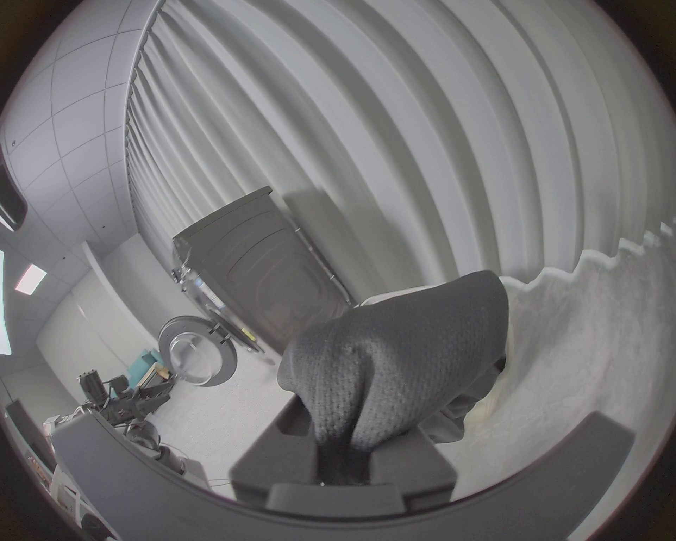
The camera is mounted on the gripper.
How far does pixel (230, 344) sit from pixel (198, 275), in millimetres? 591 mm.
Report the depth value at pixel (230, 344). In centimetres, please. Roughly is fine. 84 cm.
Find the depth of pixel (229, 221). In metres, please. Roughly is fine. 0.51 m.
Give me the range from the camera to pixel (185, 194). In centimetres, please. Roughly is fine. 107 cm.
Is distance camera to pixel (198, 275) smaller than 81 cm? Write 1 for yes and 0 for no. 1
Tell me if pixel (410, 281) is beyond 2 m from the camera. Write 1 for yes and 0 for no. 0
